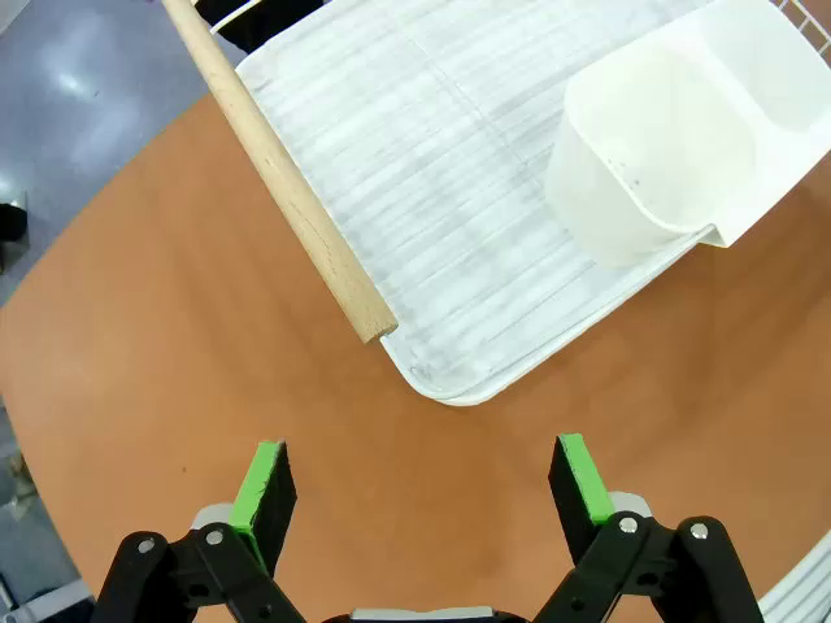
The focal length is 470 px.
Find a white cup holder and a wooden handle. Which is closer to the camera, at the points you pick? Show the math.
White cup holder: at (656, 142), depth ≈ 14.0 cm
Wooden handle: at (286, 182), depth ≈ 17.0 cm
Compare the depths: 14.0 < 17.0
Answer: white cup holder
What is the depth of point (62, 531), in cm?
32.1
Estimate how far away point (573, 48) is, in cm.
30.0
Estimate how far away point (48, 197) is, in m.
1.251
